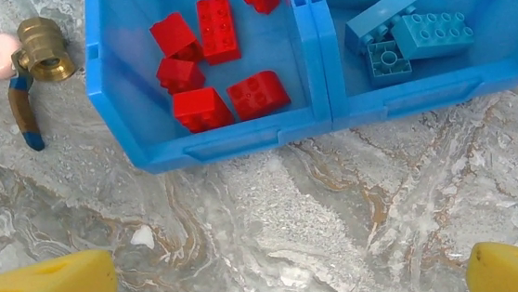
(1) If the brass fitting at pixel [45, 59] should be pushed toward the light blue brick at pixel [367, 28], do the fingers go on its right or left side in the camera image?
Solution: left
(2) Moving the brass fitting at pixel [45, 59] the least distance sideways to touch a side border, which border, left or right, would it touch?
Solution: left
